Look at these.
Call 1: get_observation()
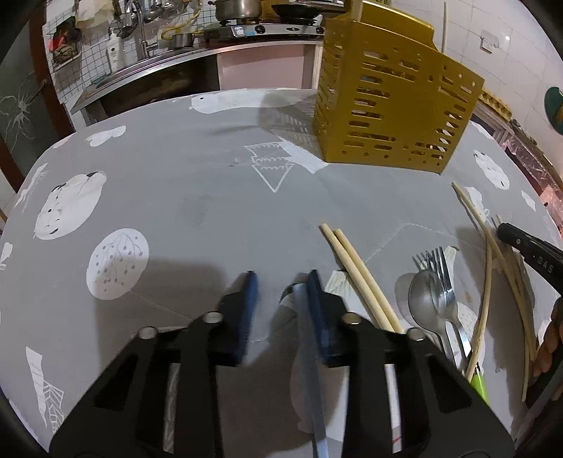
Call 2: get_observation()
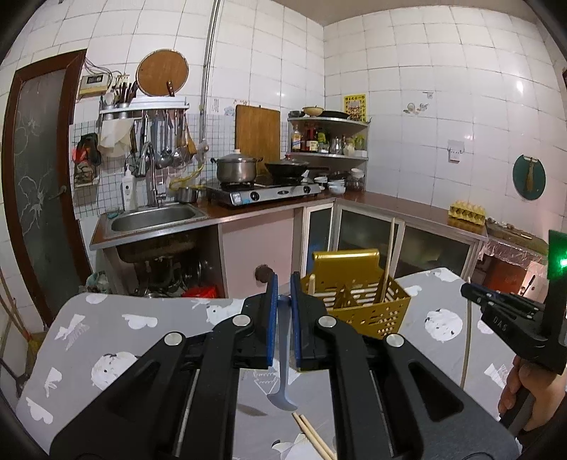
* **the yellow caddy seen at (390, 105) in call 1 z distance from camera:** 14 cm
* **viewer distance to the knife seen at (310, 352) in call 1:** 10 cm
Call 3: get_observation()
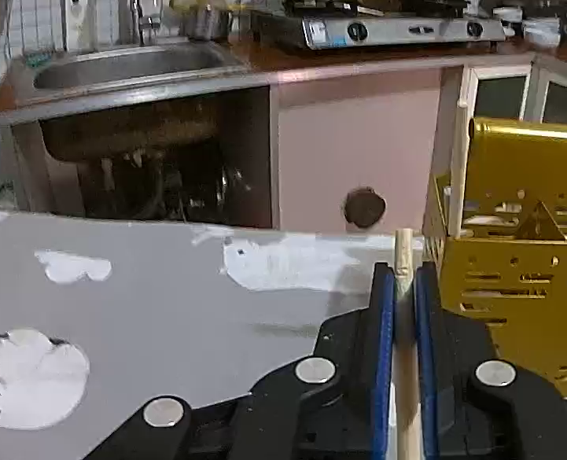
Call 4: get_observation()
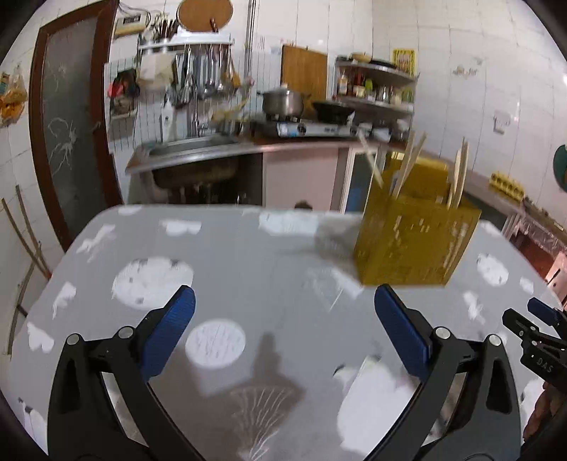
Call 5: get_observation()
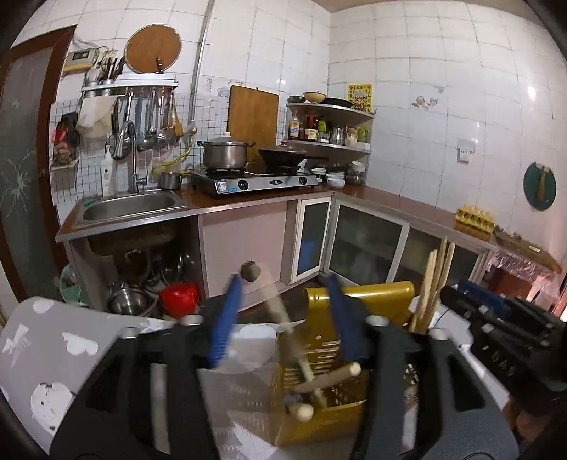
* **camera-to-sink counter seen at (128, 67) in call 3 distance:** 106 cm
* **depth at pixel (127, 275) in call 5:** 105 cm
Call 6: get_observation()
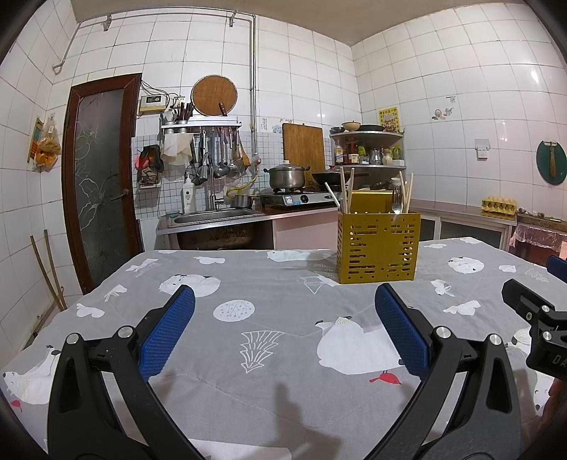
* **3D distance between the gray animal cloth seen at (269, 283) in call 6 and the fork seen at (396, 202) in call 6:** 30 cm
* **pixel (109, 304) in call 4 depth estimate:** 20 cm
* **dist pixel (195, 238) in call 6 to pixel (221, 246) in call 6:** 15 cm
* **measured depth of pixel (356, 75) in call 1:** 13 cm
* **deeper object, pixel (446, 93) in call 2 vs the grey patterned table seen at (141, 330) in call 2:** Pixel (446, 93) in call 2
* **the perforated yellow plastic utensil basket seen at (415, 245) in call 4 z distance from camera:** 23 cm
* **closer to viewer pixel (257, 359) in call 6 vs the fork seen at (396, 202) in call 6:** Pixel (257, 359) in call 6
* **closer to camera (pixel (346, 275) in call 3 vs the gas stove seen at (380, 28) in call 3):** Pixel (346, 275) in call 3
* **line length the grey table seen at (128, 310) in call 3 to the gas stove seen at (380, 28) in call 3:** 101 cm
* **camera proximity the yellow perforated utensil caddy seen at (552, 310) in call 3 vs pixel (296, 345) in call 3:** The yellow perforated utensil caddy seen at (552, 310) in call 3
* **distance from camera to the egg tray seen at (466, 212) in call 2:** 109 cm
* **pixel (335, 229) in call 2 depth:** 162 cm
